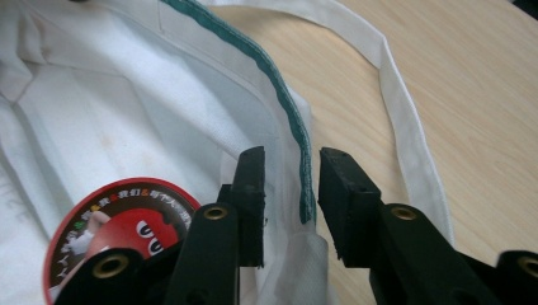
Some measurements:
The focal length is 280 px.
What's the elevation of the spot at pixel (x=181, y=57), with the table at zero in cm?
roughly 6.0 cm

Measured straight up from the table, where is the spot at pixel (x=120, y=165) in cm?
roughly 0.0 cm

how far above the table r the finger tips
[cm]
roughly 9.0 cm

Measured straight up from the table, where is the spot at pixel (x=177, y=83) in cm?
roughly 5.4 cm

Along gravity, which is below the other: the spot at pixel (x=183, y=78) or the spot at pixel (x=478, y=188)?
the spot at pixel (x=478, y=188)

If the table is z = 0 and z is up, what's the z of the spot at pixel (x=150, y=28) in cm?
roughly 6.5 cm

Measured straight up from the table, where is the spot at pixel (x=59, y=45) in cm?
roughly 2.3 cm

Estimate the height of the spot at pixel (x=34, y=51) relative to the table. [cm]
roughly 1.8 cm

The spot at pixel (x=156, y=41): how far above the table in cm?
roughly 6.1 cm

